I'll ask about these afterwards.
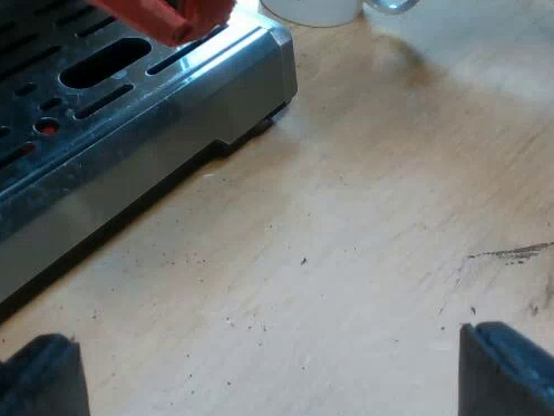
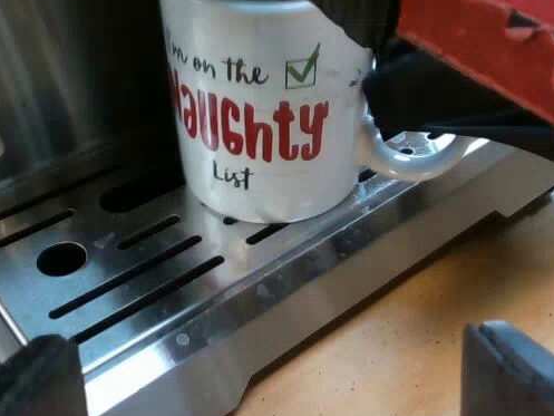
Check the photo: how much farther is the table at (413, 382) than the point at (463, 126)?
6.7 cm
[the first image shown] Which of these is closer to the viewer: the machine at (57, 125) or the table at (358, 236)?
the machine
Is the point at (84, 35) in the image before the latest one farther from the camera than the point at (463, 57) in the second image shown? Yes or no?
yes
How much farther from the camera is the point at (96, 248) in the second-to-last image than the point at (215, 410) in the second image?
7.2 cm
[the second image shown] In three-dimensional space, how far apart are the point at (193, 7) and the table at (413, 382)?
17.8 cm
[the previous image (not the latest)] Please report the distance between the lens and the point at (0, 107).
30.7 cm
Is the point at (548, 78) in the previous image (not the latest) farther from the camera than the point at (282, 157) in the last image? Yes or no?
yes
